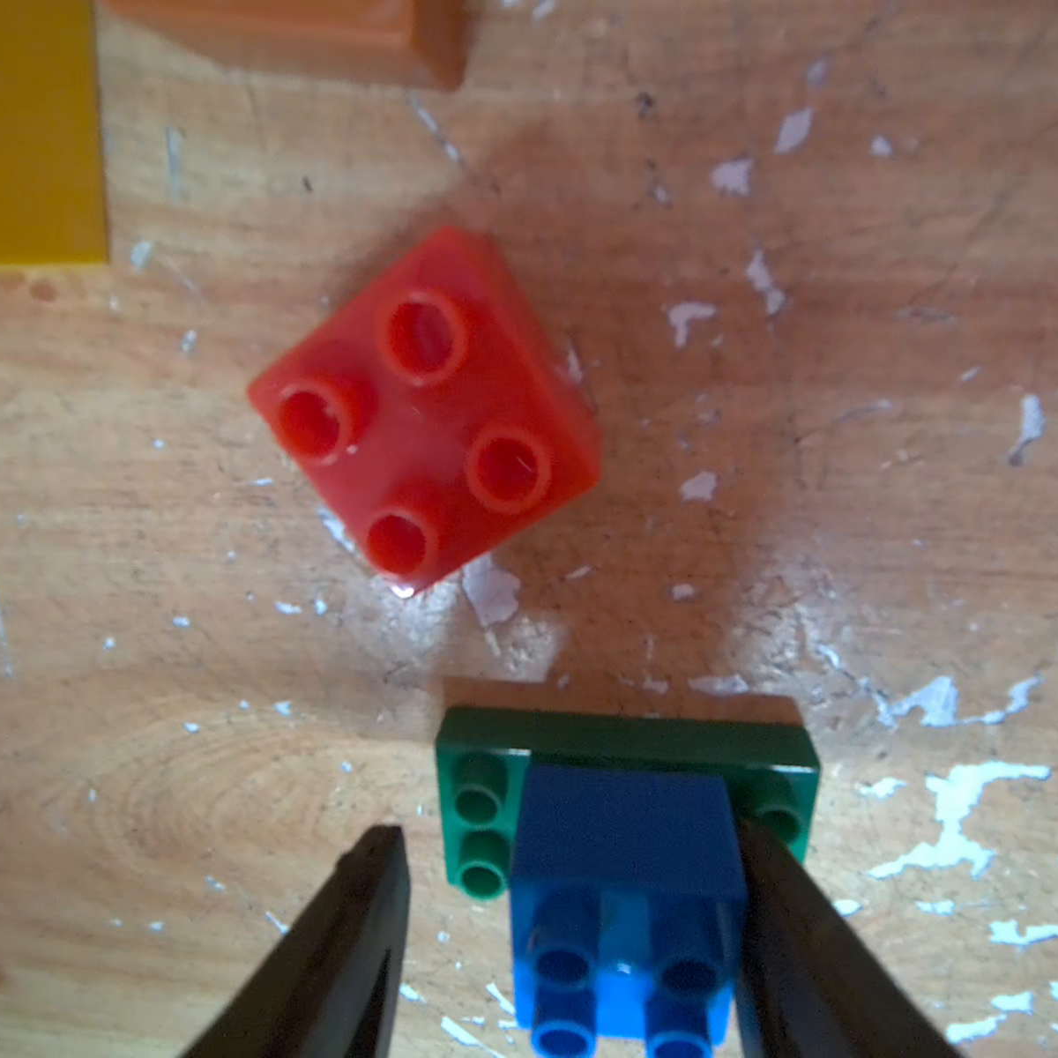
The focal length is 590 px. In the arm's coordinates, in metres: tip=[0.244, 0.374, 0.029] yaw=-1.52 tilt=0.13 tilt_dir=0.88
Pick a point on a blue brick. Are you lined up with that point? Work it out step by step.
Blue brick: pixel (620, 843)
Spot straight below the gripper: (567, 853)
Error right in the image: about 0.009 m
Error up in the image: about 0.012 m
Image right, in the arm's axes = (cos(yaw), sin(yaw)) = (cos(-1.52), sin(-1.52)) = (0.051, -0.999)
Image up, in the arm's axes = (-sin(yaw), cos(yaw)) = (0.999, 0.051)
Move = error right * image right + error up * image up = 0.009 * (0.051, -0.999) + 0.012 * (0.999, 0.051) = (0.012, -0.008) m
Target = tip + move = (0.244, 0.374) + (0.012, -0.008) = (0.256, 0.366) m
Length of the move = sqrt(0.012^2 + (-0.008)^2) = 0.014 m
Lined up (within 0.02 m)? 0.014 < 0.02, so yes
